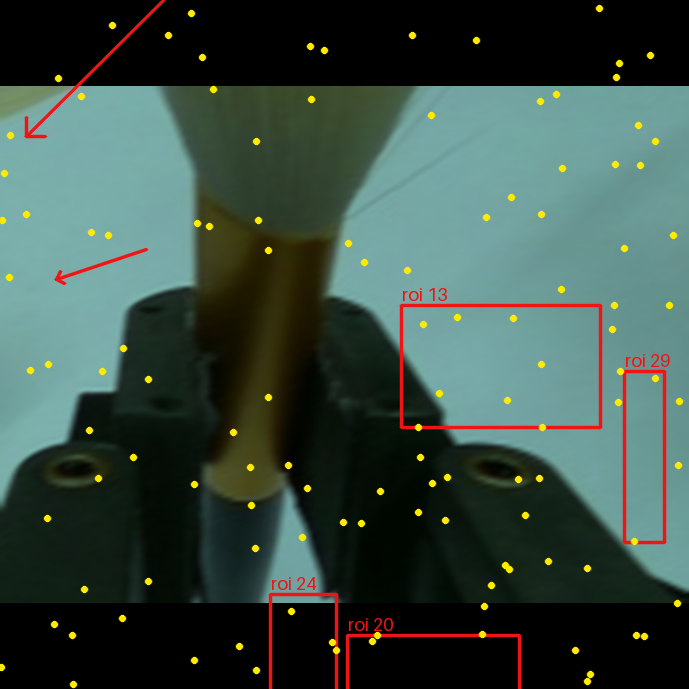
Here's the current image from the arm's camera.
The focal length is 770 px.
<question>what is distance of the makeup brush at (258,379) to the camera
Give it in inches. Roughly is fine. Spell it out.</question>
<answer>Four inches.</answer>
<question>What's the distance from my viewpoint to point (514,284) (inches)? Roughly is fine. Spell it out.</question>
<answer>Thirteen inches.</answer>
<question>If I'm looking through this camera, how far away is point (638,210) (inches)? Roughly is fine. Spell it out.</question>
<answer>Fifteen inches.</answer>
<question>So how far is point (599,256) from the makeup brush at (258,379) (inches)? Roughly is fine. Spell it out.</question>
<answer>Eleven inches.</answer>
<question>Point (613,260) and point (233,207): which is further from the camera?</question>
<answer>Point (613,260).</answer>
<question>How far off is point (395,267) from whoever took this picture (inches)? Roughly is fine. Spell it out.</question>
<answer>Thirteen inches.</answer>
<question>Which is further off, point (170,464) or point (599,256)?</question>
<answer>Point (599,256).</answer>
